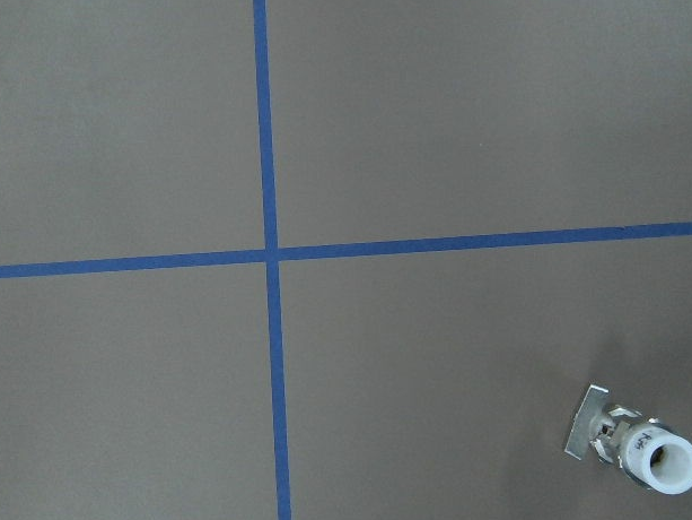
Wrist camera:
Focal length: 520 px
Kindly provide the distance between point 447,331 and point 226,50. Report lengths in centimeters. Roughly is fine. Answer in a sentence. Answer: Point 447,331 and point 226,50 are 28cm apart.
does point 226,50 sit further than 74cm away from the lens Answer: No
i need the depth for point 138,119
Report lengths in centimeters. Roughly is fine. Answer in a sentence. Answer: From the viewpoint of this photo, point 138,119 is 42cm away.
